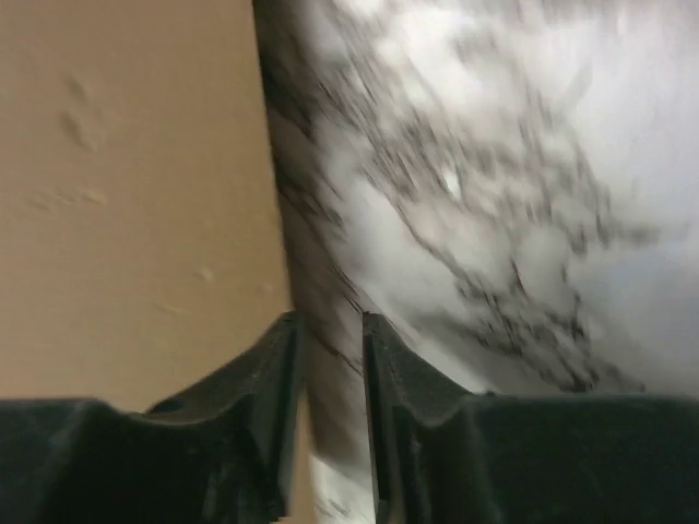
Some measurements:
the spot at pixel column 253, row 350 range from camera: 10.4 cm.
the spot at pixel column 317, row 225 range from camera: 18.3 cm.
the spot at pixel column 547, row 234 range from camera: 11.0 cm.
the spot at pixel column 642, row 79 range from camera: 8.7 cm.
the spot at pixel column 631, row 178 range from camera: 9.3 cm.
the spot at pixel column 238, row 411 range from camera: 7.0 cm.
